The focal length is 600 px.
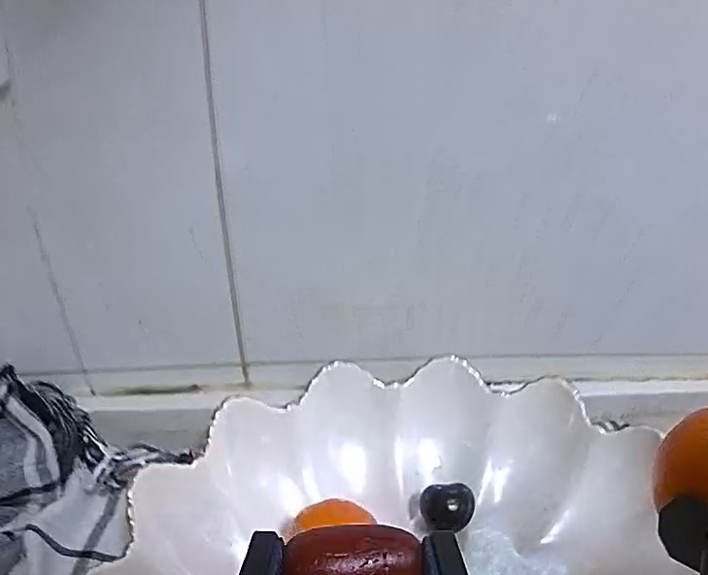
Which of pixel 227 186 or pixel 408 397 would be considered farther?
pixel 408 397

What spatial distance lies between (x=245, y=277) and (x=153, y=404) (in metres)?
0.100

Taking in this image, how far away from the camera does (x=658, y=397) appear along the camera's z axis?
347mm

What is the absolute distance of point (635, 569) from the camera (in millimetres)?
245

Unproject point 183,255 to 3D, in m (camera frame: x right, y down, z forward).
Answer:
(-0.092, -0.019, 0.315)

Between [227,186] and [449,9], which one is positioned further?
[227,186]

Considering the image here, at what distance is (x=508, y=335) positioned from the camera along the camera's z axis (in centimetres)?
34.3

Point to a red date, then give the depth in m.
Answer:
(349, 570), 0.105 m

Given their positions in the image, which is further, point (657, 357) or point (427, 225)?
point (657, 357)

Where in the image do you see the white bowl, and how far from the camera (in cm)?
[203,484], 26.6 cm

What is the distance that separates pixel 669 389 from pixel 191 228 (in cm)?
30.9

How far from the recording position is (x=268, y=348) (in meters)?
0.343

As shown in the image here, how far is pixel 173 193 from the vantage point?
0.298 m

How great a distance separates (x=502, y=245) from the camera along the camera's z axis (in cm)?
31.6

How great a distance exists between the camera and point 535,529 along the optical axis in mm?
286

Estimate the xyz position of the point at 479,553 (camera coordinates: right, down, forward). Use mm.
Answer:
(65, 135, 280)

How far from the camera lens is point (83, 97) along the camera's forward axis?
0.271m

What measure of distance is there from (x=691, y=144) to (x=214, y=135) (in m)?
0.252

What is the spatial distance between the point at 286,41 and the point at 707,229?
0.254 m
